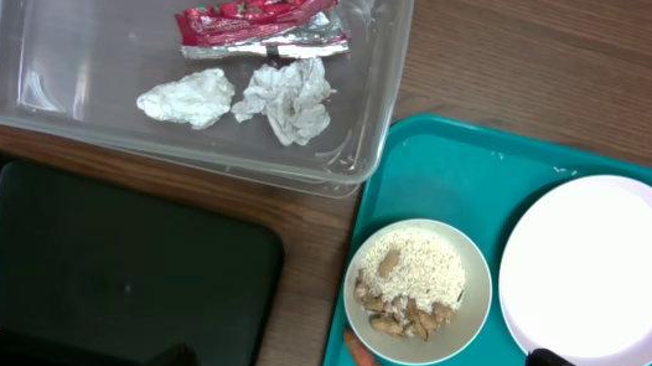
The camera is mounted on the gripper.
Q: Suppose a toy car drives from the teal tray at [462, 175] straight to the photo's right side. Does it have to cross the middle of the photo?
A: no
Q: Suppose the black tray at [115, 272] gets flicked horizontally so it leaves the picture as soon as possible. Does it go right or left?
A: left
